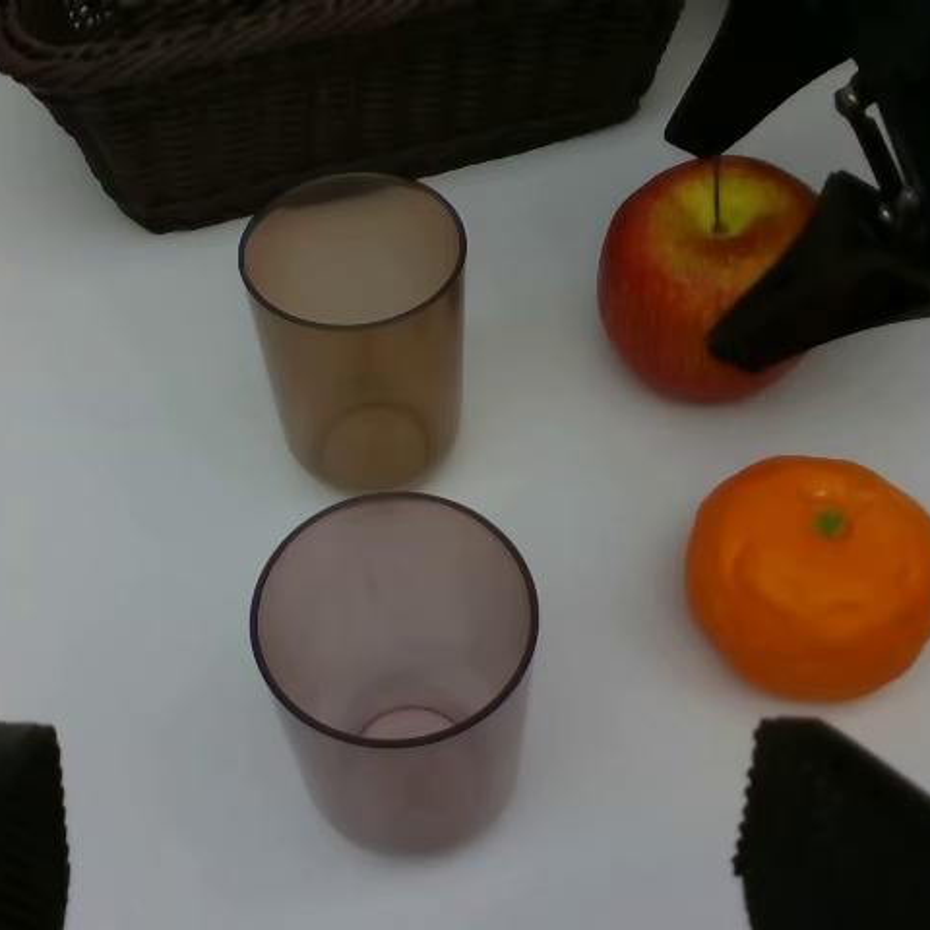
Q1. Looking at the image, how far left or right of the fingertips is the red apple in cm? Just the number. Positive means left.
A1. -10.3

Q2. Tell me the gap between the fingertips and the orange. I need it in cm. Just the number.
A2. 23.9

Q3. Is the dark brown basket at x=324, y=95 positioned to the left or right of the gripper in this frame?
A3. left

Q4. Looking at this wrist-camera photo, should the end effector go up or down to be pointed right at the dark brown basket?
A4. up

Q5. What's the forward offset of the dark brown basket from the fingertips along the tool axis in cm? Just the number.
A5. 38.1

